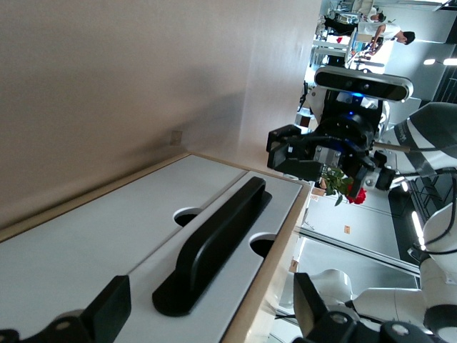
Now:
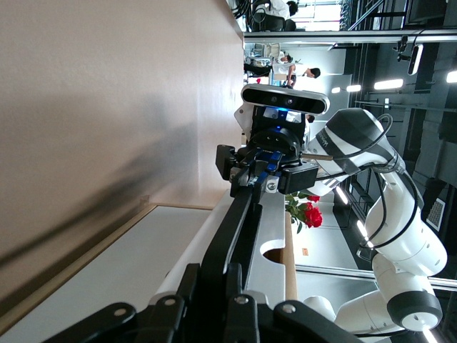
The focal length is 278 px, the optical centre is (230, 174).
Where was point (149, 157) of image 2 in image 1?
[187, 96]
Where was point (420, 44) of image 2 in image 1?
out of view
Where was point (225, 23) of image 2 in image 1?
out of view
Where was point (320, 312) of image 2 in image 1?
[337, 286]
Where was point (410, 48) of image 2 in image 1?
out of view
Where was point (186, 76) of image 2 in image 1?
[242, 17]
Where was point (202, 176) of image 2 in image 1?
[245, 128]
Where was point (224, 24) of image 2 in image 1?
out of view
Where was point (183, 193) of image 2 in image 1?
[221, 139]
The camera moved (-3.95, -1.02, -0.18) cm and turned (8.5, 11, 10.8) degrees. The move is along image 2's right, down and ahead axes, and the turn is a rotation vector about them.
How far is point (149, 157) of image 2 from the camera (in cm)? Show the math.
In image 1: (187, 96)
Lens distortion: small
With the camera's turn undone = (187, 96) rotated by (-8.5, -11, -10.8) degrees = (122, 151)
Disparity in x = 122 - 149 = -27 px
Pixels from centre = 122 - 230 = -108 px
Depth = (focal length * move right - pixels from centre * move ahead) / disparity = (278 * (-3.95) - (-108) * (-0.18)) / (-27) = (-1098.1 - 19.44) / (-27) = -1117.54 / (-27) = 41.4 cm
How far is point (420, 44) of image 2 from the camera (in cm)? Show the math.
In image 1: out of view, so can't triangulate
Depth by eye ≈ 116.3 cm
